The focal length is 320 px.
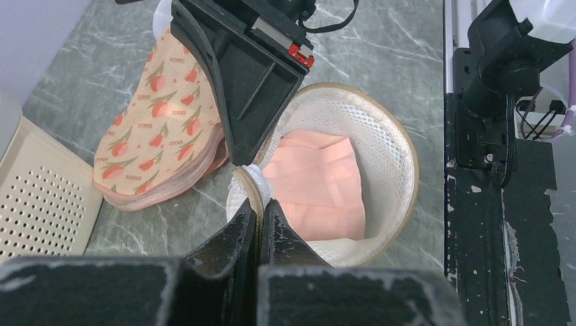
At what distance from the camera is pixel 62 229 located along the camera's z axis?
1.217ft

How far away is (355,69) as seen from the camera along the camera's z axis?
0.51 m

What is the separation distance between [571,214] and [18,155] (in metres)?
0.61

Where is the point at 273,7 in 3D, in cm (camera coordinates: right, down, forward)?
(-1.0, -10.8, 22.1)

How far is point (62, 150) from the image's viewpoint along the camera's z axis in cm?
37.5

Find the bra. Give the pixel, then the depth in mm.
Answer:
[320, 184], 314 mm

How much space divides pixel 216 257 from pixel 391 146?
23.3 centimetres

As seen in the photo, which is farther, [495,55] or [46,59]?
[46,59]

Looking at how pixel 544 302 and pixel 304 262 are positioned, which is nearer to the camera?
pixel 304 262

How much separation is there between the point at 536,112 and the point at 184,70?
1.672 feet

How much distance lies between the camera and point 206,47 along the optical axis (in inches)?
8.36

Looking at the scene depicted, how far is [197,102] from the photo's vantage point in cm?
48.5

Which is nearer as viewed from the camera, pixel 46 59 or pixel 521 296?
pixel 521 296

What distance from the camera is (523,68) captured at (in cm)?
32.8

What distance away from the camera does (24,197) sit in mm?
320

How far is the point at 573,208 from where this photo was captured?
37.4 cm

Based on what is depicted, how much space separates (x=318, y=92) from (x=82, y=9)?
65.1 cm

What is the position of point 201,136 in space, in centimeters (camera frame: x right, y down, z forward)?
(-12.0, -3.6, 44.0)
